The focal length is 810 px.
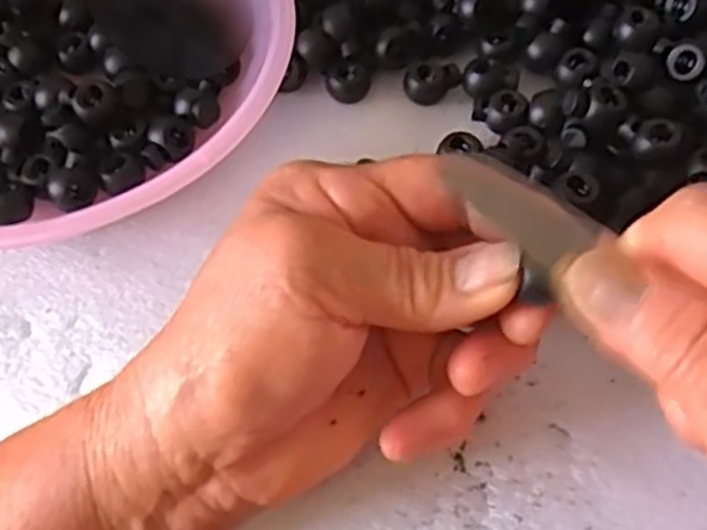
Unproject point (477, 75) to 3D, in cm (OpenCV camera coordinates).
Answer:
(5.0, -7.6, 32.3)

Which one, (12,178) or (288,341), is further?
(12,178)

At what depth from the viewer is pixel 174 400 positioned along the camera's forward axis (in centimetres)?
21.1

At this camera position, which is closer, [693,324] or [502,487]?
[693,324]

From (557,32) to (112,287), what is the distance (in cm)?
20.0

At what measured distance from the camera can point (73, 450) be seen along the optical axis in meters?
0.22

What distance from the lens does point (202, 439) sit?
212 mm

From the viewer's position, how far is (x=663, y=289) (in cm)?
19.3

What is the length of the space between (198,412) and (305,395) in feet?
0.09

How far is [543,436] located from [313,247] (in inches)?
4.40

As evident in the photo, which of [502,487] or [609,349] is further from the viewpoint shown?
[502,487]

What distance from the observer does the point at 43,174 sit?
304mm

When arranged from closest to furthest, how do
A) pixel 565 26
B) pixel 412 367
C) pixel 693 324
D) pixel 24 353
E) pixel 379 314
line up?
pixel 693 324 → pixel 379 314 → pixel 412 367 → pixel 24 353 → pixel 565 26

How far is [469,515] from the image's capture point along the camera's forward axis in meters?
0.25

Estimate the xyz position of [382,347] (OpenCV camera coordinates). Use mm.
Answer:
(9, 25, 246)

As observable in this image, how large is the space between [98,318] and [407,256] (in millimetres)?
132

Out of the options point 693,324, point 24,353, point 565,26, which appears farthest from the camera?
point 565,26

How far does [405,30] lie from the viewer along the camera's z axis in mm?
327

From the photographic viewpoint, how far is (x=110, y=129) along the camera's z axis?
31.1cm

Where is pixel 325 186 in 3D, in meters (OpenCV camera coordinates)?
(-0.008, -0.022, 0.225)

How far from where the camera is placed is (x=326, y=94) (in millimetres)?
334

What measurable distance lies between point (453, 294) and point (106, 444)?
101 millimetres

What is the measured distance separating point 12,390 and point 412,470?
141 mm
